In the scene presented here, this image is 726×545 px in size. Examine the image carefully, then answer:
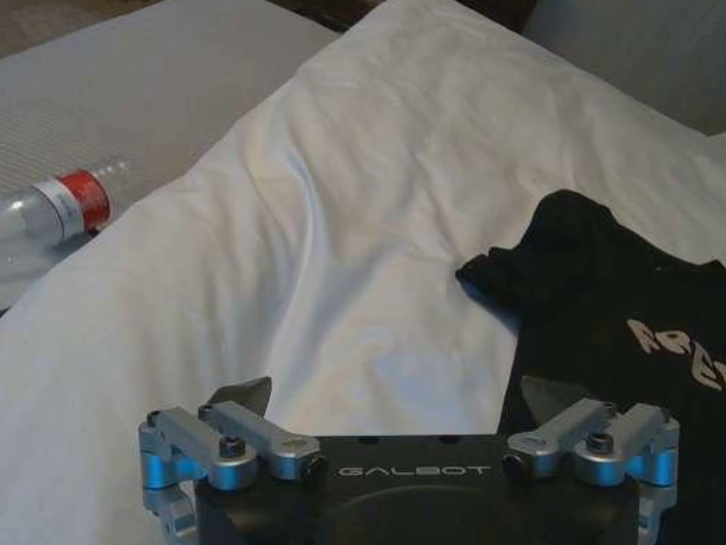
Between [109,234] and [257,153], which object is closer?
[109,234]

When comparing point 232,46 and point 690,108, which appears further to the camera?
point 690,108

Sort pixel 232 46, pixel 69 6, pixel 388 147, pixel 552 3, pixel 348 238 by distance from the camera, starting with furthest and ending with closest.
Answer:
1. pixel 552 3
2. pixel 69 6
3. pixel 232 46
4. pixel 388 147
5. pixel 348 238

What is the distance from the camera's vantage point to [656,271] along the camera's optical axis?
0.657m

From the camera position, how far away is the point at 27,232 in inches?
21.50

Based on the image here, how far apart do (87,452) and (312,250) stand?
0.244m

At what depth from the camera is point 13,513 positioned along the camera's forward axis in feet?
0.735

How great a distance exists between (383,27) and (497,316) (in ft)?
2.815

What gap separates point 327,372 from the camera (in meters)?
0.384

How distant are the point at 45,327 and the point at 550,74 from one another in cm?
126.1

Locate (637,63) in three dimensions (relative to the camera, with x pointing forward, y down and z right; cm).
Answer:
(327.7, -126.8, 166.4)

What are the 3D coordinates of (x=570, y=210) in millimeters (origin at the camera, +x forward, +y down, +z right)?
(605, -69, 229)

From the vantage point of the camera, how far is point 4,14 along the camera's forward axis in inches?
74.48

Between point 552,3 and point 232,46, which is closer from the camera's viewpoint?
point 232,46

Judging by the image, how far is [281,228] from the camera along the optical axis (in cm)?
45.2

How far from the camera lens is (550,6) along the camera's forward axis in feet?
10.453

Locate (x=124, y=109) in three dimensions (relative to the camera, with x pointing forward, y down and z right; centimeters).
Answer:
(86.2, -25.7, -37.6)

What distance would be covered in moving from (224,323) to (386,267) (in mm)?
168

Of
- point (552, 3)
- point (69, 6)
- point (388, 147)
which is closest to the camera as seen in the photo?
point (388, 147)

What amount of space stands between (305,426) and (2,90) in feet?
2.445

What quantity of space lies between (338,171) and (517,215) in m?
0.220

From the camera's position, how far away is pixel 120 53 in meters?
0.998

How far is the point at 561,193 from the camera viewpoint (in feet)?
2.083
